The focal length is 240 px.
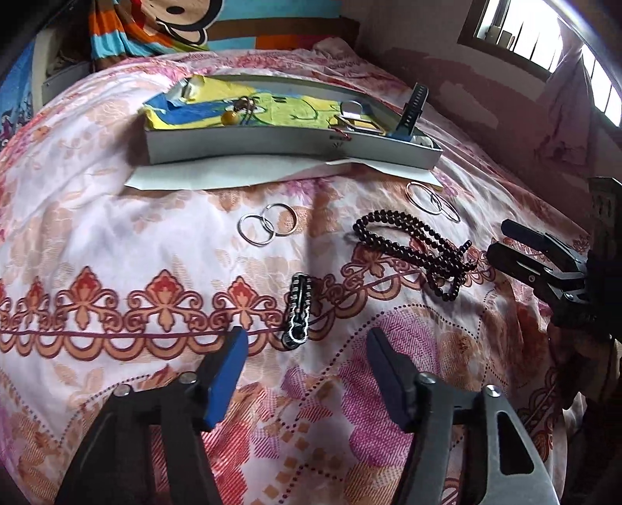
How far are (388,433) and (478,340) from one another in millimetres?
106

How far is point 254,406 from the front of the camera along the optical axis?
10.1 centimetres

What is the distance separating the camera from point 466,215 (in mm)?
243

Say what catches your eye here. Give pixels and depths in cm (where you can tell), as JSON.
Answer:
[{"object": "dark bead necklace", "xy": [422, 247]}, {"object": "black-and-white bracelet", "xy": [298, 309]}, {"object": "bedspread", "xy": [116, 241], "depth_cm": 11.2}]

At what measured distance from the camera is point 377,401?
0.099 meters

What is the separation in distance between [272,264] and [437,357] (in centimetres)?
12.9

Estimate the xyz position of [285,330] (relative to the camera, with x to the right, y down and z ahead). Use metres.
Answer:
(-0.016, 0.048, 0.142)

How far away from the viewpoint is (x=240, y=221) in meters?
0.178

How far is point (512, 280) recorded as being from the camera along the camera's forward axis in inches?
7.35

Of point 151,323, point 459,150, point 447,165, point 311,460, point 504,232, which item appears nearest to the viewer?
point 311,460

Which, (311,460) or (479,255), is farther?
(479,255)

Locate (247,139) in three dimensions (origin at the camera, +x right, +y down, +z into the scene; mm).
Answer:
(-55, -102, 192)

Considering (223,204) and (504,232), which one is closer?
(223,204)

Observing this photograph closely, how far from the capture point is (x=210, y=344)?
0.119m

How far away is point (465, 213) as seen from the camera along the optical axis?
244 mm

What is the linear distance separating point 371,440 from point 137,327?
13.0 centimetres

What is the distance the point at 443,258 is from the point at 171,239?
196 mm

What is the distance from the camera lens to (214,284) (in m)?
0.137
